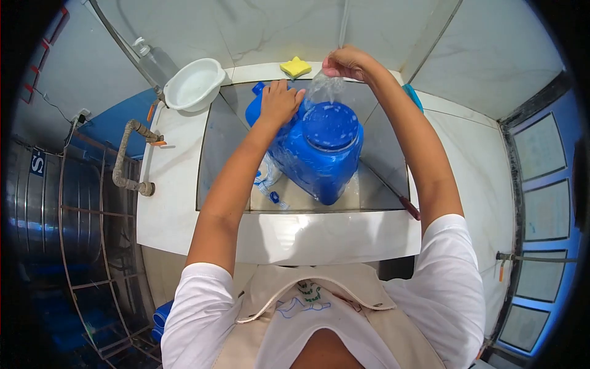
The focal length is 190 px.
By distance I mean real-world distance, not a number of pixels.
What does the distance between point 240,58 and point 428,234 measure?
26.45 inches

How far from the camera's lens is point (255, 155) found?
0.319 meters

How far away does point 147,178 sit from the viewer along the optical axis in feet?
1.577

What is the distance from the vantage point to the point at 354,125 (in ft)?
1.213

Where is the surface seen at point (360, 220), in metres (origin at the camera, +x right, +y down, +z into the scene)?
(0.152, 0.091, 0.448)

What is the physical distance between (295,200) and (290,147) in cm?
45.3

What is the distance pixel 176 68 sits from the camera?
1.509 ft

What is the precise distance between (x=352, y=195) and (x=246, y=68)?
2.314 feet

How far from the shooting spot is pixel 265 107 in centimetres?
37.5

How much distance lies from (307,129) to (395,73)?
0.479m

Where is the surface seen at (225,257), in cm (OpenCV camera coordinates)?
(-9.9, 9.8, 22.5)

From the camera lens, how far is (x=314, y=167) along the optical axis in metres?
0.431

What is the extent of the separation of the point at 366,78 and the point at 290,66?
0.330 meters

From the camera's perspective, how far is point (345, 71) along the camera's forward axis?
1.043 ft

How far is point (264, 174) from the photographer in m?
0.883

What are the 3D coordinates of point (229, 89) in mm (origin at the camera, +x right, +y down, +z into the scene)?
(-237, -323, 555)

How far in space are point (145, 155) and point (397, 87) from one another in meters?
0.736

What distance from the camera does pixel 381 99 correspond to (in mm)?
270
